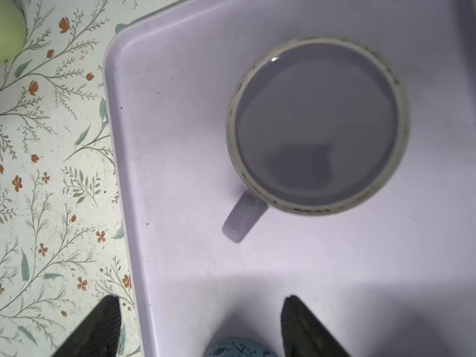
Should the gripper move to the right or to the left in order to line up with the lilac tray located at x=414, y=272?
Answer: right
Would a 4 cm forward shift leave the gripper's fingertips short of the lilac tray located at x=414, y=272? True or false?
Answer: true
